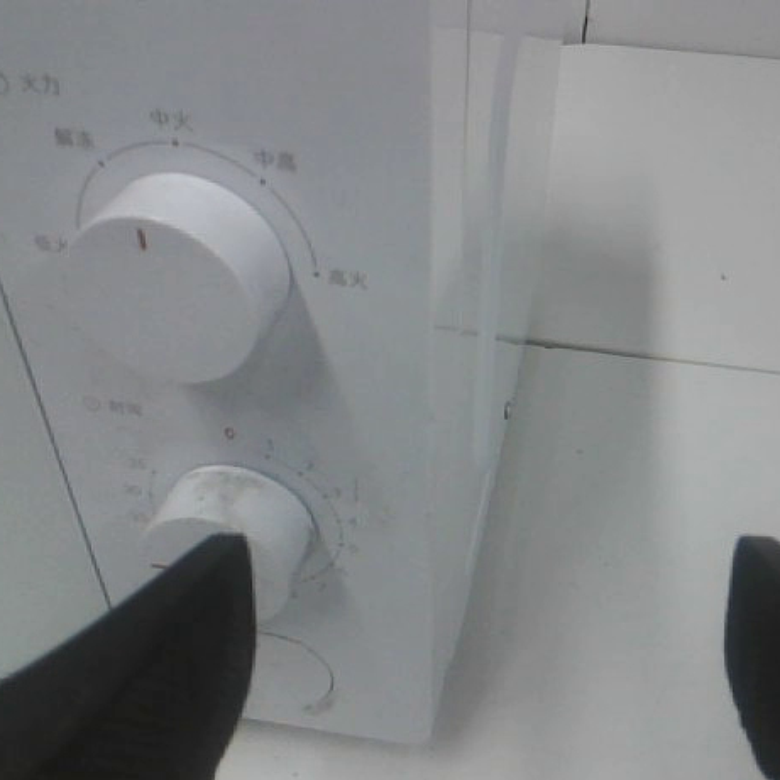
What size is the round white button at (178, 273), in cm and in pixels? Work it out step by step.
Real size ≈ 4.0 cm
Edges: (118, 359), (233, 195)
Size in pixels = √((233 − 118)² + (359 − 195)²) = 200 px
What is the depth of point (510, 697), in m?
0.294
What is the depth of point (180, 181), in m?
0.155
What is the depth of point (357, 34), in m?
0.138
